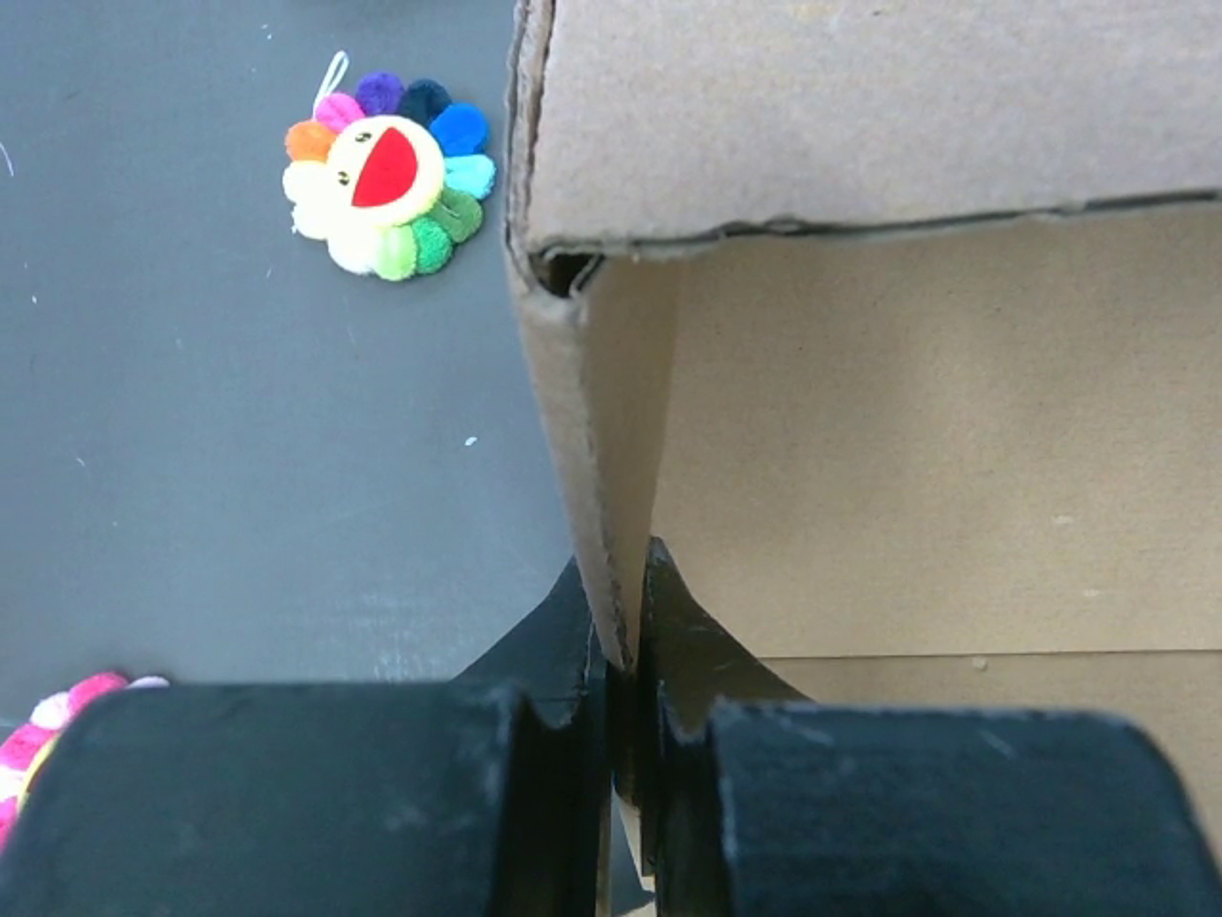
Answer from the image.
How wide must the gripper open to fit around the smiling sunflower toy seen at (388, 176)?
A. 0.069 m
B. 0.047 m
A. 0.069 m
